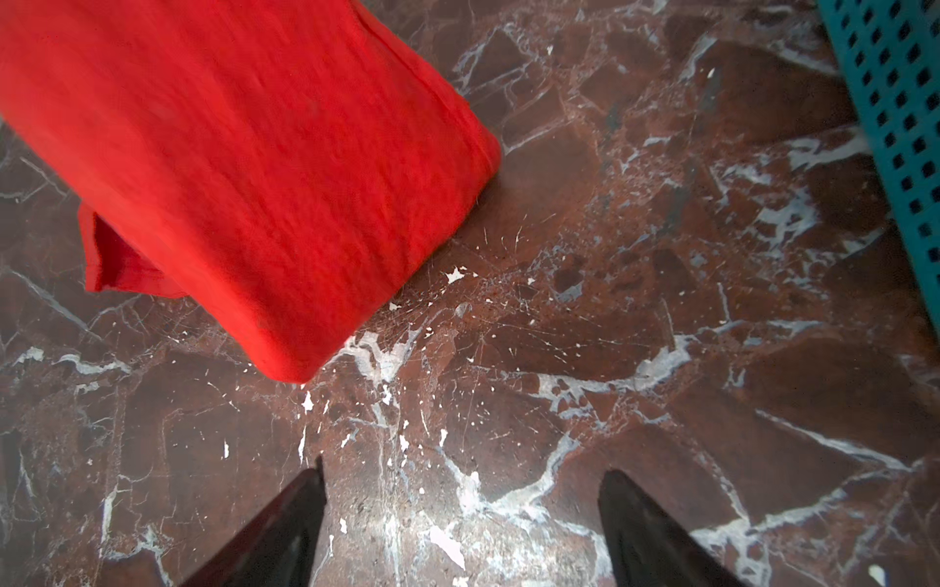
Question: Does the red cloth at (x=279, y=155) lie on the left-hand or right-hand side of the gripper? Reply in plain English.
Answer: I'm going with left.

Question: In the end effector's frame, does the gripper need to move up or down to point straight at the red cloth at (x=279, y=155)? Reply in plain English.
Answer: Go up.

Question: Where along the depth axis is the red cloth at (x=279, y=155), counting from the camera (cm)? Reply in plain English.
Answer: Close to 14.7 centimetres.

